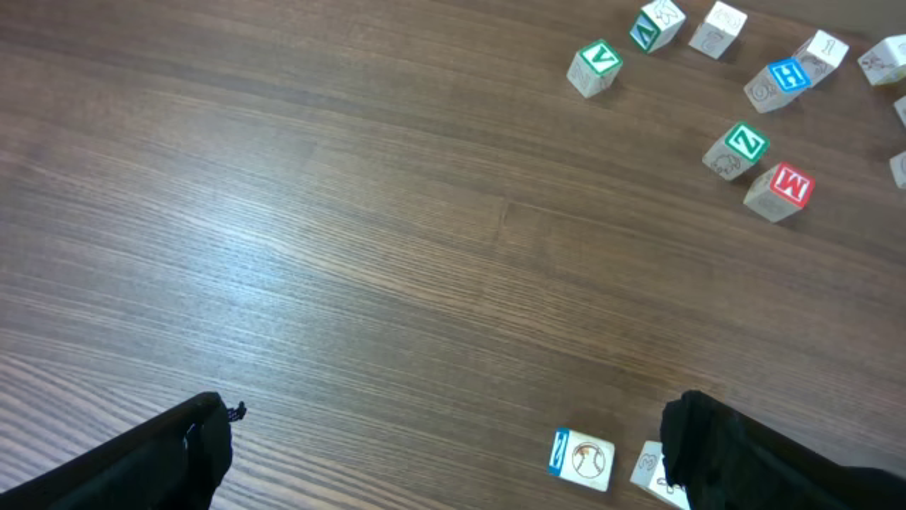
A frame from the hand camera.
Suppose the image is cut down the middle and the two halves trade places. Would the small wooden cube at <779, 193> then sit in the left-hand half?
yes
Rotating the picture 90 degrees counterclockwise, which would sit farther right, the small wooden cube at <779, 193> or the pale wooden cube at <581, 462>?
the pale wooden cube
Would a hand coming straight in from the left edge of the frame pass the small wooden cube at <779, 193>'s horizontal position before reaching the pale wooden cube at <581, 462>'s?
no
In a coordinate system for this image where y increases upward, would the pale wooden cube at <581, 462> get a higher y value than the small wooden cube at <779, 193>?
no
